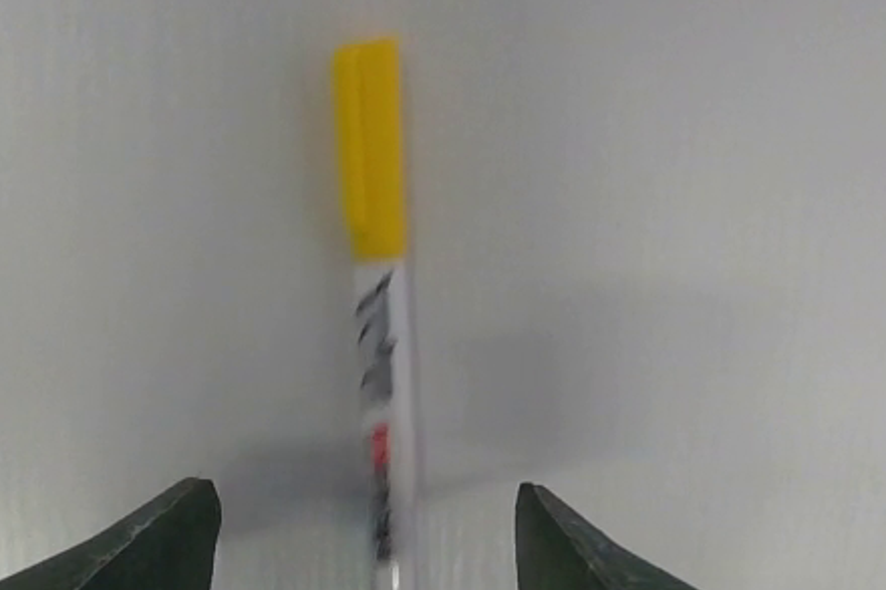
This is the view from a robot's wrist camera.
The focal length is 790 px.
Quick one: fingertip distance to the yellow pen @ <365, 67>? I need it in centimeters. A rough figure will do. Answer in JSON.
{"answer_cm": 8}
